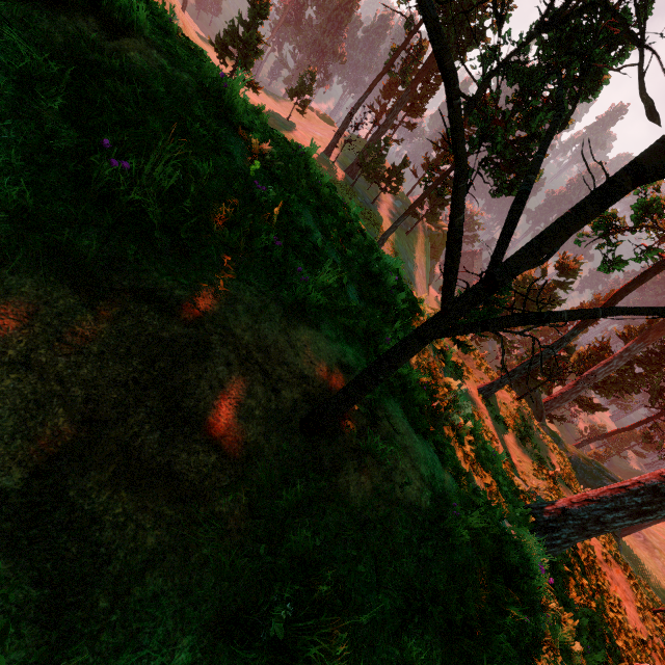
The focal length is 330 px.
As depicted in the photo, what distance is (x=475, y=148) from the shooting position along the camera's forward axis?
2270cm

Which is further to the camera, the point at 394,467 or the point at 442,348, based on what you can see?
the point at 442,348

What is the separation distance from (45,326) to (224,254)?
1.35m

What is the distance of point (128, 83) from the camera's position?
9.56 feet

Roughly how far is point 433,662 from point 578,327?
18.2m

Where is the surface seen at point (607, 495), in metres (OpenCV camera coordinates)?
(6.99, 4.14, 8.46)

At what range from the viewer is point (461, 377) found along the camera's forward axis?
2012 centimetres

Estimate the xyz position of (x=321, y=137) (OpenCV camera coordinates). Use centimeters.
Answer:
(-154, -2752, 4697)

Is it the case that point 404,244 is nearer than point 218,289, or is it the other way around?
point 218,289

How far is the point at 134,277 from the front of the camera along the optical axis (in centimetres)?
230

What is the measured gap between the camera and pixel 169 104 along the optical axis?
3.15 m

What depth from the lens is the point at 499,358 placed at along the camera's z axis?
69.2 m

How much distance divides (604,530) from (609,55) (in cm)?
2427

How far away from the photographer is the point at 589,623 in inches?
362

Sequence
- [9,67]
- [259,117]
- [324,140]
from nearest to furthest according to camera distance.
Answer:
[9,67]
[259,117]
[324,140]

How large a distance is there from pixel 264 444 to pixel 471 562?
2.51 meters

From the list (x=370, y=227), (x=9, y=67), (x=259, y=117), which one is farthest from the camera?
(x=370, y=227)

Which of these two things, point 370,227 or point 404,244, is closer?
point 370,227

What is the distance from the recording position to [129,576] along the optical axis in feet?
4.95

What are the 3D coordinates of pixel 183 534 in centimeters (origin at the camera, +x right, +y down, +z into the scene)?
(-78, 105, 173)

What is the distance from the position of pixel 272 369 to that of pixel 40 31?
120 inches

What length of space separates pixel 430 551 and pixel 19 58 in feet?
16.1

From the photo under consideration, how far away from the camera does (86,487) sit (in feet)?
5.16
